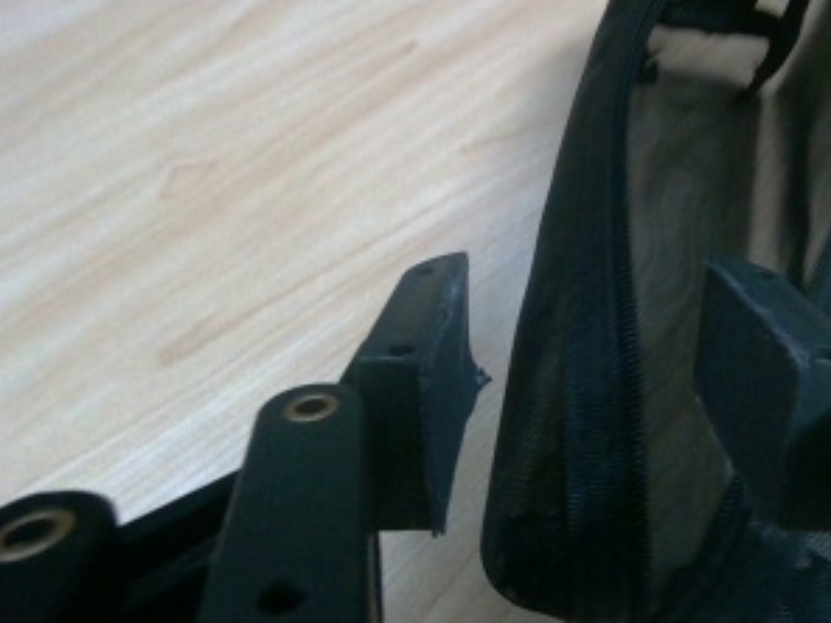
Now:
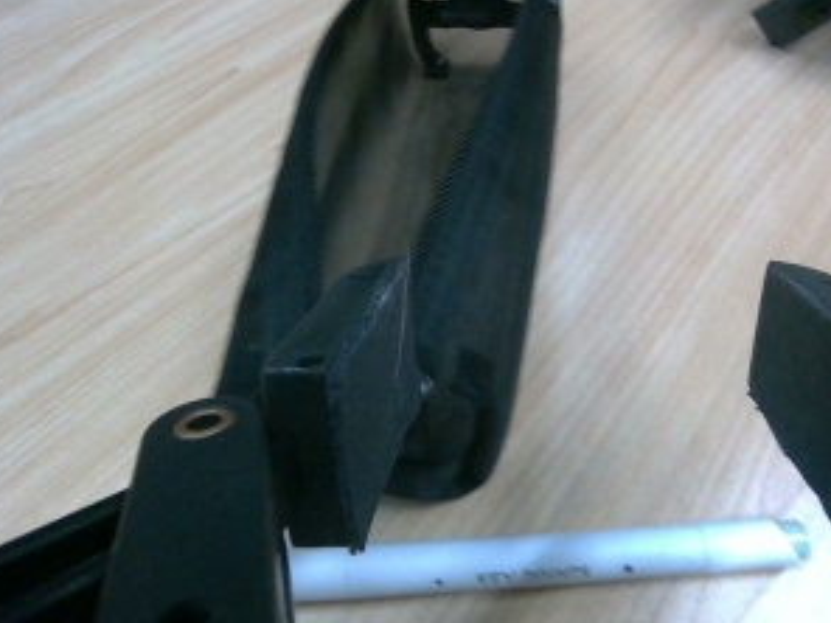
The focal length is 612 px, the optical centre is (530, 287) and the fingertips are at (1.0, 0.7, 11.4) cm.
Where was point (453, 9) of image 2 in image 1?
[687, 7]
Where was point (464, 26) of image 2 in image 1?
[698, 28]
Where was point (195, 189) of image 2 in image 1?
[372, 191]
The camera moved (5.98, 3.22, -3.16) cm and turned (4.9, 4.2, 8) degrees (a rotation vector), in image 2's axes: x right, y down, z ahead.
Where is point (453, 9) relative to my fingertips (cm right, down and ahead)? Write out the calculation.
In image 1: (687, 7)
Lens distortion: small
With the camera's turn undone = (687, 7) rotated by (-4.9, -4.2, -8) degrees = (601, 56)
Disparity in x = 601 - 453 = 148 px
Pixels from centre = 601 - 530 = 71 px
Depth = (focal length * move right - pixels from centre * move ahead) / disparity = (612 * 5.98 - 71 * (-3.16)) / 148 = (3659.76 - (-224.36)) / 148 = 3884.12 / 148 = 26.2 cm
Right of the camera = (x - centre x) * depth / focal length = (453 - 530) * 26.2 / 612 = -3.3 cm
Down from the camera = (y - centre y) * depth / focal length = (9 - 287) * 26.2 / 612 = -11.9 cm
From the fingertips = (right, down, depth) - fingertips = (-3.3, -11.9, 26.2) - (1.0, 0.7, 11.4) = (-4.3, -12.6, 14.8) cm
Between the fingers? no
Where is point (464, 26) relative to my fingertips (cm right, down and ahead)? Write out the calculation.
In image 1: (698, 28)
Lens distortion: small
With the camera's turn undone = (698, 28) rotated by (-4.9, -4.2, -8) degrees = (614, 74)
Disparity in x = 614 - 464 = 150 px
Pixels from centre = 614 - 530 = 84 px
Depth = (focal length * move right - pixels from centre * move ahead) / disparity = (612 * 5.98 - 84 * (-3.16)) / 150 = (3659.76 - (-265.44)) / 150 = 3925.2 / 150 = 26.2 cm
Right of the camera = (x - centre x) * depth / focal length = (464 - 530) * 26.2 / 612 = -2.8 cm
Down from the camera = (y - centre y) * depth / focal length = (26 - 287) * 26.2 / 612 = -11.2 cm
From the fingertips = (right, down, depth) - fingertips = (-2.8, -11.2, 26.2) - (1.0, 0.7, 11.4) = (-3.8, -11.9, 14.8) cm
Between the fingers? no
